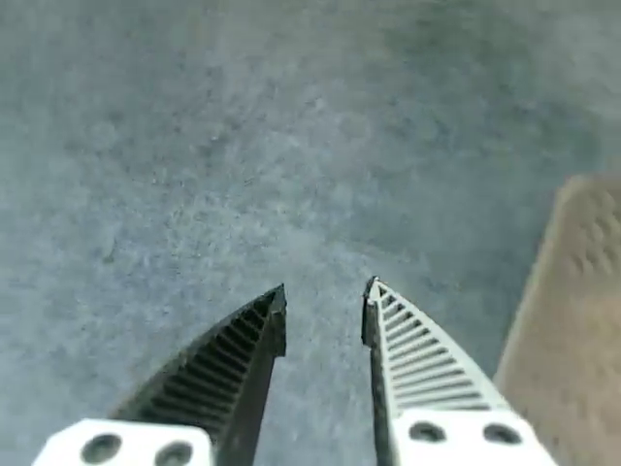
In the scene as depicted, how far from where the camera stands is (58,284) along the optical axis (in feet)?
0.952

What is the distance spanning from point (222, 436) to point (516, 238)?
0.218m

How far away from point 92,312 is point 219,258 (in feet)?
0.297

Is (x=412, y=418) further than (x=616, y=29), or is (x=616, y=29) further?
(x=616, y=29)

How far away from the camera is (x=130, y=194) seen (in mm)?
292

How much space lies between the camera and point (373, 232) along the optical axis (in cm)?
26.2

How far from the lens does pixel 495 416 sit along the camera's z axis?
0.078 meters

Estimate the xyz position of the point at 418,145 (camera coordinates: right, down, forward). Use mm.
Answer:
(66, -54, 266)

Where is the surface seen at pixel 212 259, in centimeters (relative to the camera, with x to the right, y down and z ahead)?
(-6.1, 1.6, 27.6)

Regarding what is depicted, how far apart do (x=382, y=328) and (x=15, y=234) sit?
29.4cm

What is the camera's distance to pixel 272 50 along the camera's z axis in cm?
29.2

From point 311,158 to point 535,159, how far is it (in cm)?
13.1

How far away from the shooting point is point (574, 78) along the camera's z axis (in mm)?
258

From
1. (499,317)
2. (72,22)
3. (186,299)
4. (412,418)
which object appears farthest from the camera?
(72,22)

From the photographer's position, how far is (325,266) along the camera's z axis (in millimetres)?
263

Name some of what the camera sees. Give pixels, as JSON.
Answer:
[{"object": "basket wall", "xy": [572, 331]}]

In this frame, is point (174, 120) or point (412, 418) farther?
point (174, 120)

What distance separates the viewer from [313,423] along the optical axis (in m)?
0.251
